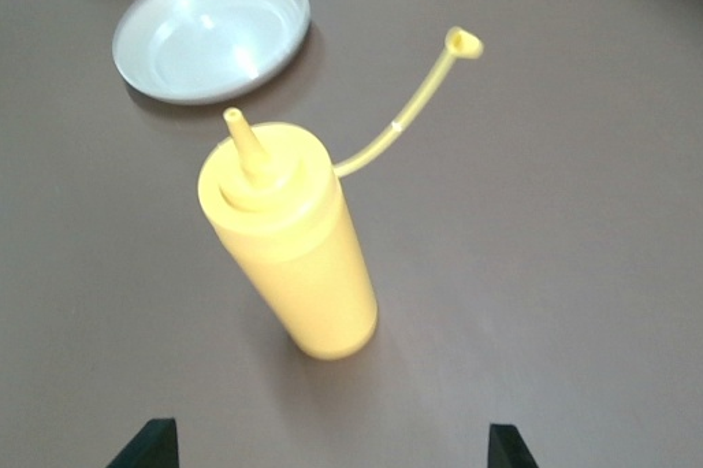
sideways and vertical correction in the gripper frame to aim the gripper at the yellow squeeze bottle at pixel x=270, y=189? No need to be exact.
It's 31 mm to the left and 75 mm up.
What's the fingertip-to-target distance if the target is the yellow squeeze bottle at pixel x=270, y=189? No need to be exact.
105 mm in a straight line.
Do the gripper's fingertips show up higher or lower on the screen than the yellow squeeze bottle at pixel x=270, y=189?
In the shot, the gripper's fingertips appear lower than the yellow squeeze bottle at pixel x=270, y=189.
